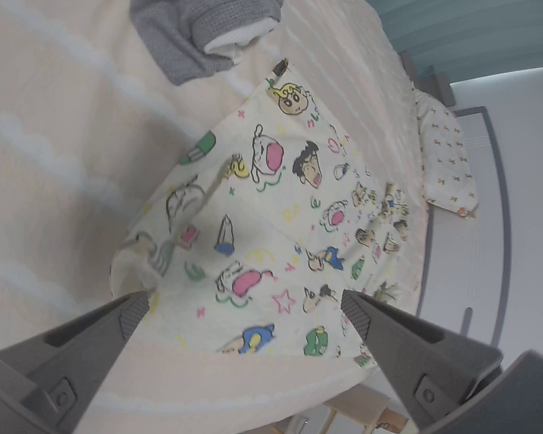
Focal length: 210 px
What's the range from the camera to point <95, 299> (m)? around 0.101 meters
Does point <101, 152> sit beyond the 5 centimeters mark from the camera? yes
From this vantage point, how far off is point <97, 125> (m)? around 0.098 meters
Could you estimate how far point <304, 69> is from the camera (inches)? around 9.5 inches
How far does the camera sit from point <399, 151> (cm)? around 54.2 centimeters
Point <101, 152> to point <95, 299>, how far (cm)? around 9.8 centimeters
